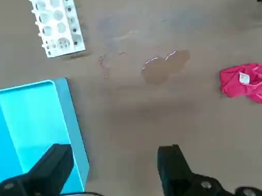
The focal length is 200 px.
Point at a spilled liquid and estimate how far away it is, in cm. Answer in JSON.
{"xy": [164, 65], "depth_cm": 55.7}
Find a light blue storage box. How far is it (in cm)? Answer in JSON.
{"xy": [74, 130], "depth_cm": 55.7}
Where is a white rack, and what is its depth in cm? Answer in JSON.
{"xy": [50, 11], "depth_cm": 44.6}
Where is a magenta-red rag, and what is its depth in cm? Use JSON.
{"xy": [248, 81], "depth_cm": 51.1}
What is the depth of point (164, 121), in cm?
59.1
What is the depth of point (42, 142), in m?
0.621
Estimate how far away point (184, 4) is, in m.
0.523
